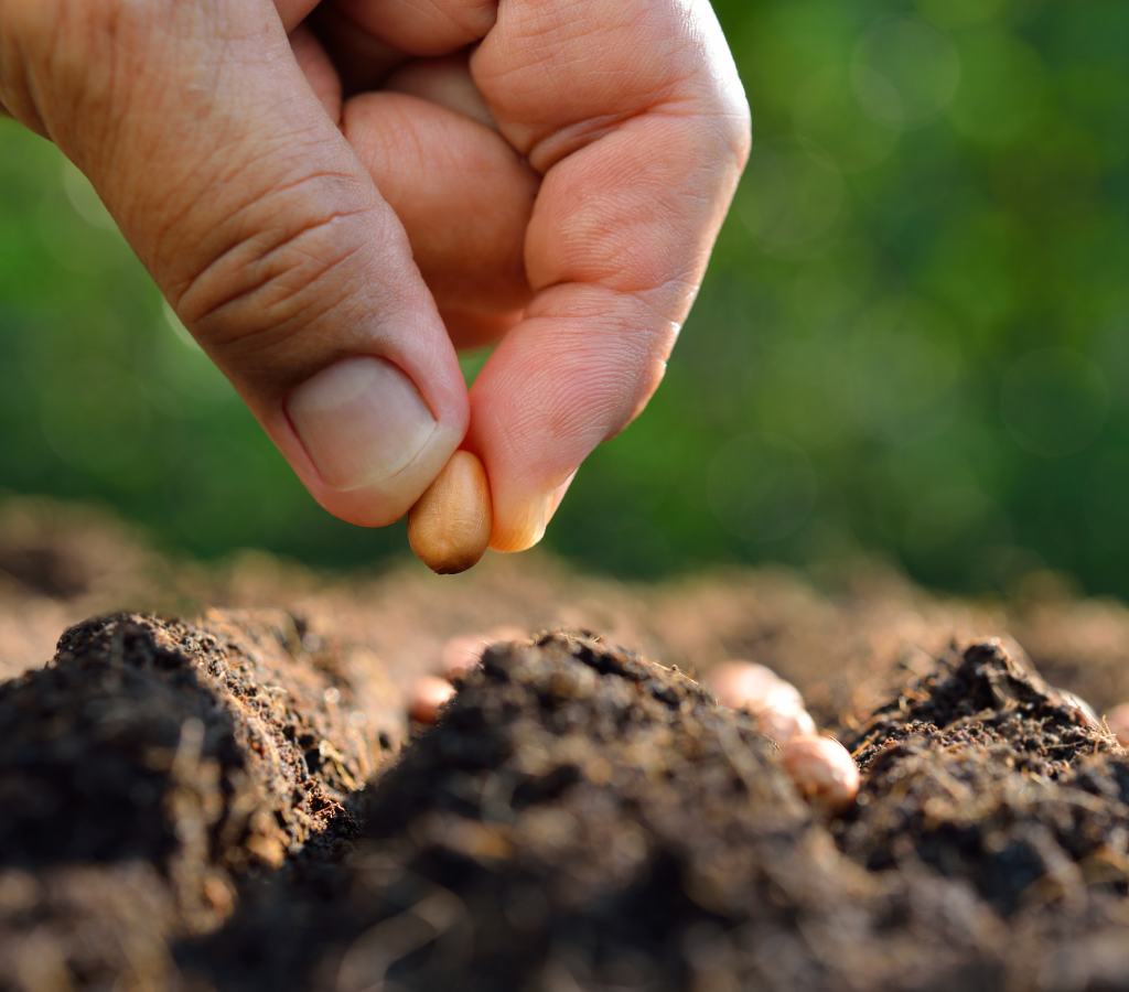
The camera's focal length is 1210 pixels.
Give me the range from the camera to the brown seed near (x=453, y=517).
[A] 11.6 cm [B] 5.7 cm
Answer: [A]
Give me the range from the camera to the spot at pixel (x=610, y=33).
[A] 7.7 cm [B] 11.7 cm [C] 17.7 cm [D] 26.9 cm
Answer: [B]
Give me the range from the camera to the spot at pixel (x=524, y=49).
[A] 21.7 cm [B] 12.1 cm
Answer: [B]
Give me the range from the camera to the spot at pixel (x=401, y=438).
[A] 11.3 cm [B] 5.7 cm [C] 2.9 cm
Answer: [A]
